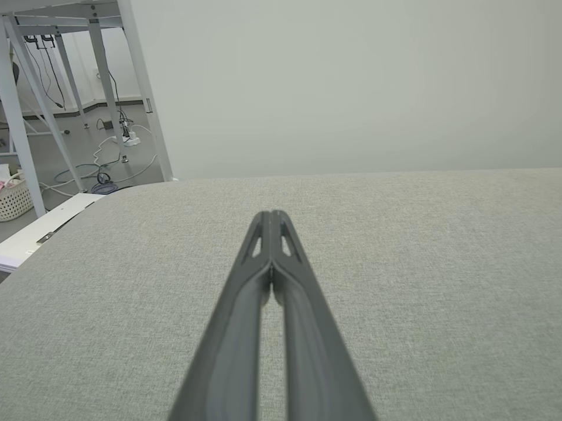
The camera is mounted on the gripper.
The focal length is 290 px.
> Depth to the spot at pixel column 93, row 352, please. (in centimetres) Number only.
22.6
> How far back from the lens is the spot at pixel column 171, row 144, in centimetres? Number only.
71.9
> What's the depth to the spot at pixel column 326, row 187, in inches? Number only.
17.1
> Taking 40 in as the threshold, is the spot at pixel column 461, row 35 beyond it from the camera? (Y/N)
N
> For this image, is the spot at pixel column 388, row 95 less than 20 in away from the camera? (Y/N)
N
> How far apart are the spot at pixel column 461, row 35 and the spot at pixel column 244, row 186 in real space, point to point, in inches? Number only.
21.1
